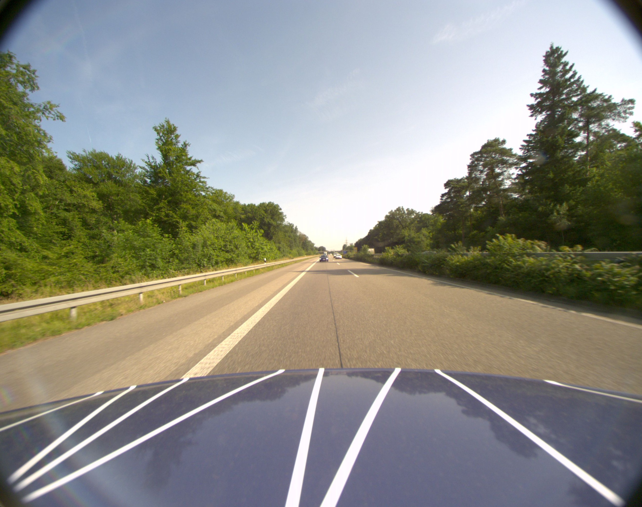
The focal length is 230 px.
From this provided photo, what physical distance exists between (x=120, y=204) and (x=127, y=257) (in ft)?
144

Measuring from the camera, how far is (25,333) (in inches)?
178

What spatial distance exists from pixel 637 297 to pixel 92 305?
13407mm

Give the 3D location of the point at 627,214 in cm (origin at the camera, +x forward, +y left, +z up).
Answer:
(2284, -3088, 419)

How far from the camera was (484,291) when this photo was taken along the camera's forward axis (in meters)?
9.20

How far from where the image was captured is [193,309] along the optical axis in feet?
23.8

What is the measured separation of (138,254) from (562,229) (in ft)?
155

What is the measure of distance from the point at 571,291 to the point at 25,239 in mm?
31688

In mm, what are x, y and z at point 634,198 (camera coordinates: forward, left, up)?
(22315, -30924, 5638)

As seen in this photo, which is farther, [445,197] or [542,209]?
[445,197]

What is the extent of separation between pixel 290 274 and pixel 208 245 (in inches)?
287

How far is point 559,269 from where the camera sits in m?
6.88

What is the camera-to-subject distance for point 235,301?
8353mm

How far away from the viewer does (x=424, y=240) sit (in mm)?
73300

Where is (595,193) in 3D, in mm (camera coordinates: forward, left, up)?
(25034, -30360, 6881)

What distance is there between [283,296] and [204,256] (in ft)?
40.2

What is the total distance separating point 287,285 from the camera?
12.3 m

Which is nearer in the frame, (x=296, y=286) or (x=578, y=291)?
(x=578, y=291)

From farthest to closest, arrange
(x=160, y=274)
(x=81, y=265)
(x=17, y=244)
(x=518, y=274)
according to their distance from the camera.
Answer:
(x=17, y=244), (x=160, y=274), (x=81, y=265), (x=518, y=274)

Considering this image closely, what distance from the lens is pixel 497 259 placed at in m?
9.45

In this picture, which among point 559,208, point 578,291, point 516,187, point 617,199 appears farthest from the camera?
point 516,187

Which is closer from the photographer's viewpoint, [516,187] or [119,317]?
[119,317]

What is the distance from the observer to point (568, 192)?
31486 millimetres
